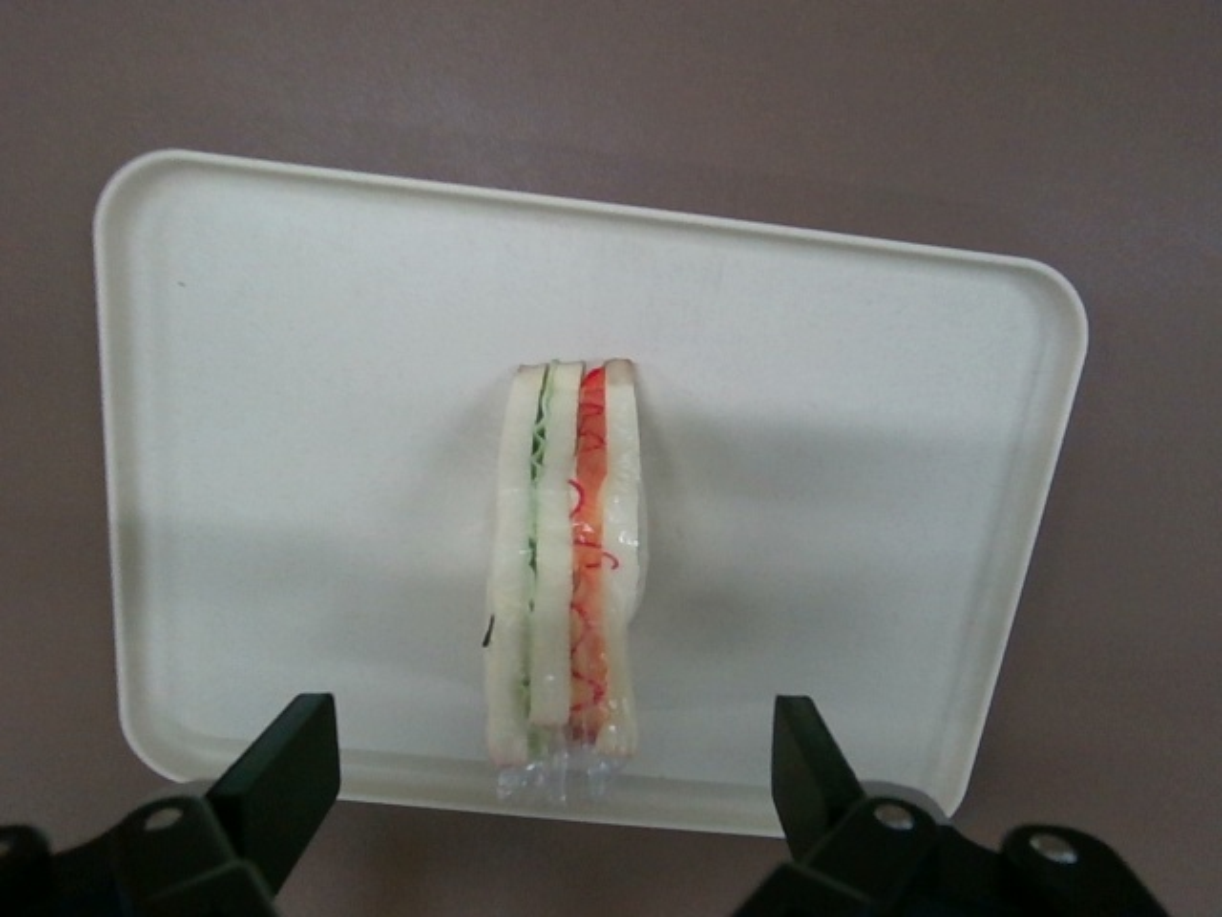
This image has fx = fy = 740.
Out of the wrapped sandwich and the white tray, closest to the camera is the wrapped sandwich.
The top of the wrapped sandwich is 95 mm above the tabletop.
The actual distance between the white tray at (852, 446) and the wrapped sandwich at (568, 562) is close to 136 mm.
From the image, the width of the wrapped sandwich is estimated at 50 mm.
